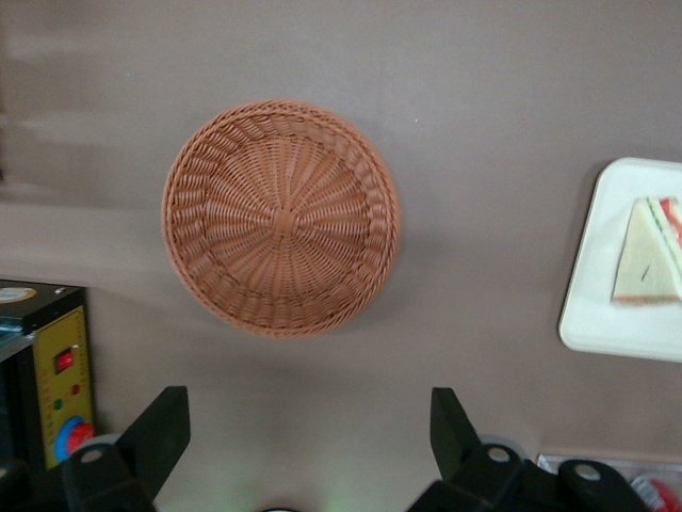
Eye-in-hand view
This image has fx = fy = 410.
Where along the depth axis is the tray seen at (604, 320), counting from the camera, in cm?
approx. 57.8 centimeters
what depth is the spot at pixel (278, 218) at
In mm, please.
approx. 540 millimeters
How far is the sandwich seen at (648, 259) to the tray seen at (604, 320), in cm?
approx. 10.7 centimeters
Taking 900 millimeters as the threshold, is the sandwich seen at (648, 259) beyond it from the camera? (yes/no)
no
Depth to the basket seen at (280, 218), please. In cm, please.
approx. 54.0 centimeters
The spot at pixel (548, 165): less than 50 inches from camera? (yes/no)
yes
